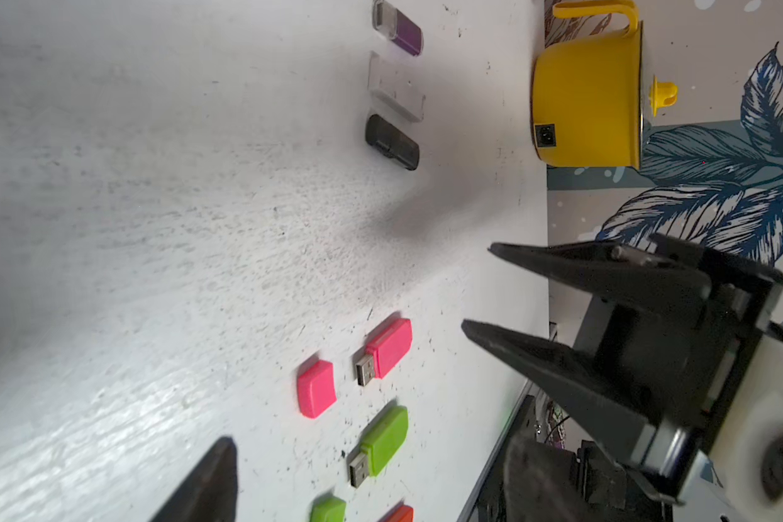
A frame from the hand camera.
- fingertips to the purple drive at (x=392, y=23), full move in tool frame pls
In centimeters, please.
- right 1.3 cm, up 6.9 cm and forward 20.3 cm
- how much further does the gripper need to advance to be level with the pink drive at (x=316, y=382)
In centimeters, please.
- about 7.6 cm
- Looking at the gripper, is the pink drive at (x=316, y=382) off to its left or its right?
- left
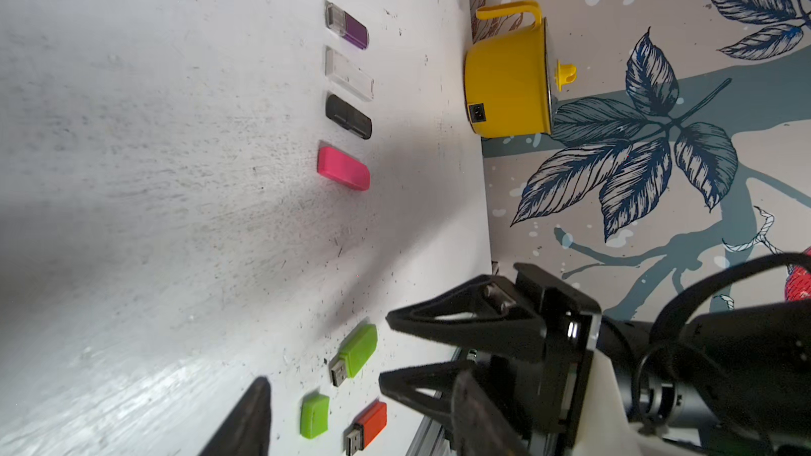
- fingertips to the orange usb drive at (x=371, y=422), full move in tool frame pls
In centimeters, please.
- right 0.8 cm, down 17.2 cm and forward 9.6 cm
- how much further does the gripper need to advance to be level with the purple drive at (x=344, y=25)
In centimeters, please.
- about 21.5 cm
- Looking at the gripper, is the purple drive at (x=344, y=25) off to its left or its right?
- left
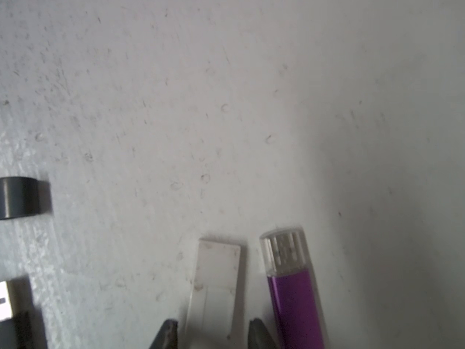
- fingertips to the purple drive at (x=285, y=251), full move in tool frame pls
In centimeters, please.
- right 2.9 cm, up 2.1 cm and forward 2.0 cm
